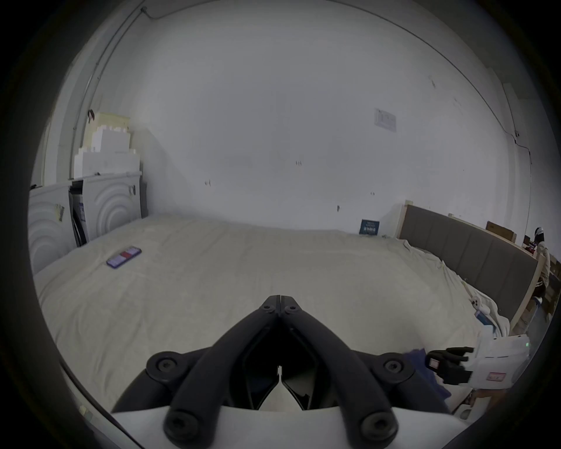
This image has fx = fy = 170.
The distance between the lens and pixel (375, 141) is 104 cm.
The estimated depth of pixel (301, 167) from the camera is 110 cm.
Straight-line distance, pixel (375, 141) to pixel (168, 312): 151 cm.
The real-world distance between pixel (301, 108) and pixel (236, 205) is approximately 86 cm.
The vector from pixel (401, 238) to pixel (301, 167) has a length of 98 cm.
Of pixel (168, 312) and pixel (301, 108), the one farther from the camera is pixel (301, 108).
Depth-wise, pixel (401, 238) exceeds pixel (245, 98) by 16 cm.
